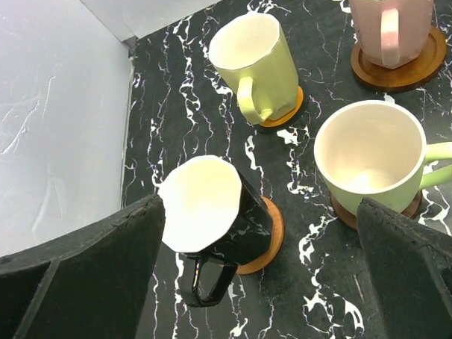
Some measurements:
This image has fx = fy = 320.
Seen by the camera, which item is not farther right, the pink cup near (390,3) or the yellow-green cup near (250,53)?
the yellow-green cup
Suppose someone exchanges the positions of the pink cup near (390,3) and the yellow-green cup near (250,53); where would the yellow-green cup near (250,53) sit relative to the pink cup near (390,3) in the photo, right or left?
right
